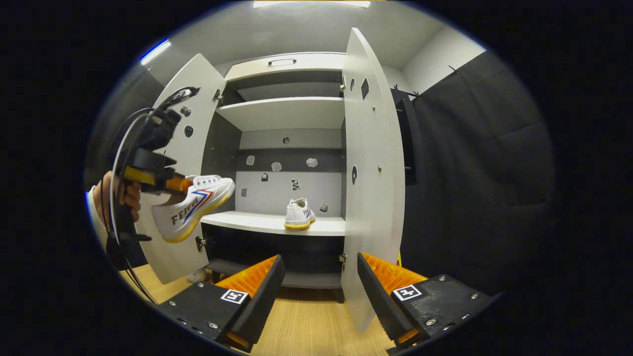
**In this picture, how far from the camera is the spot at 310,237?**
Around 25.9 inches

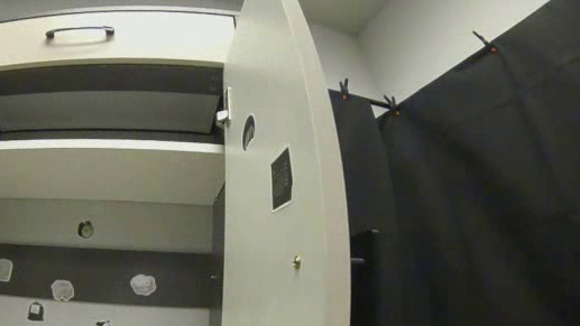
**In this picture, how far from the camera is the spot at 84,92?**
Around 21.3 inches

